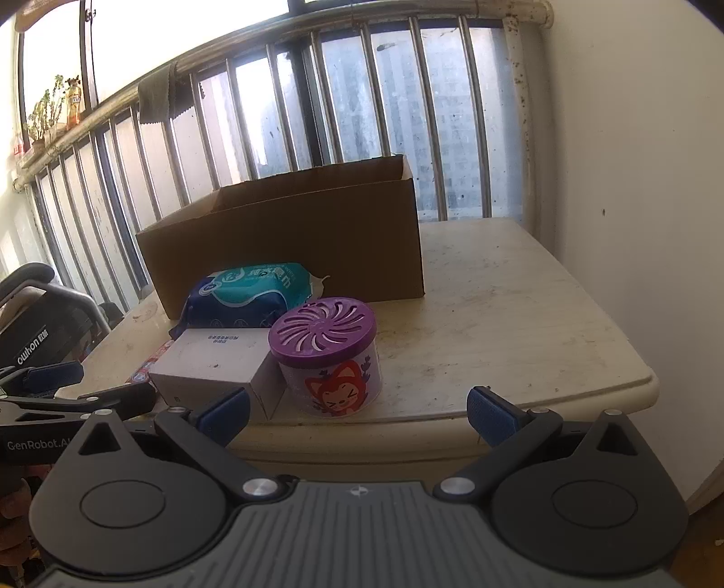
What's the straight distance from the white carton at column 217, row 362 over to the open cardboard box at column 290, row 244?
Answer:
Close to 13.5 cm.
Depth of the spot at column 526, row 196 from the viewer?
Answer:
Maybe 69.9 cm.
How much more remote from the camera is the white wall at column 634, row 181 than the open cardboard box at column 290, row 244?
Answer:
Around 12.4 cm, I think.
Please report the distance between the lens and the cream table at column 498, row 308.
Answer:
Roughly 25.0 cm.
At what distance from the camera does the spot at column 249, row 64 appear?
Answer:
63.6 cm.
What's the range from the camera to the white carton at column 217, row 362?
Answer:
It's 16.4 cm away.
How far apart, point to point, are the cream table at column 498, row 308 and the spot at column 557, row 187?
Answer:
About 65.3 cm, straight-line.
